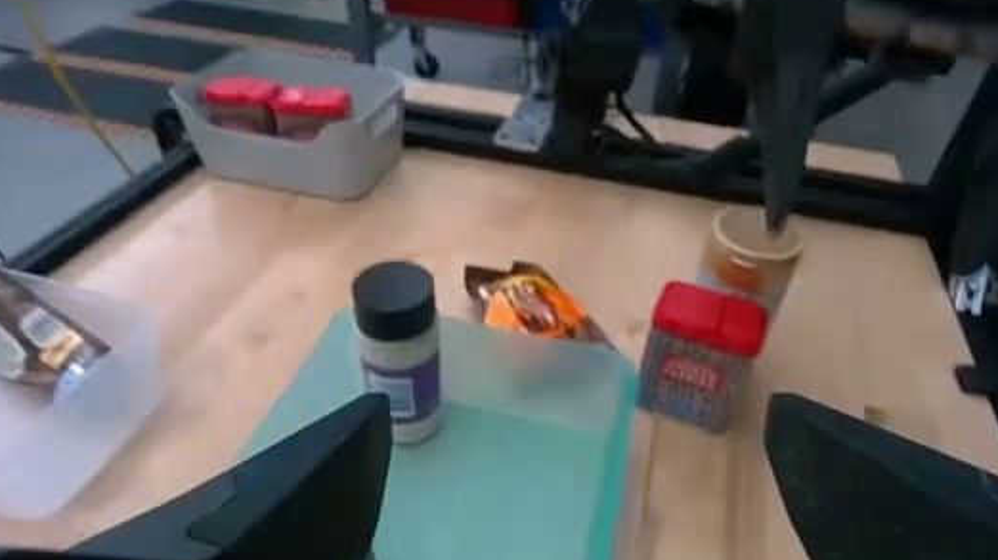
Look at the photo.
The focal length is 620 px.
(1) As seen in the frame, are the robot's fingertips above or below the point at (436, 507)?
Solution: In the frame, the robot's fingertips are above the point at (436, 507).
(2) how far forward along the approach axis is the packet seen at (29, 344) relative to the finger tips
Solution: Close to 253 mm.
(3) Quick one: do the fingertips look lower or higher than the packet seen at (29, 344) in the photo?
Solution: The fingertips are lower in the photo.
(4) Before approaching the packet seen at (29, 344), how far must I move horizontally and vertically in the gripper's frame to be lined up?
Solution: Go 312 mm left and 88 mm down.
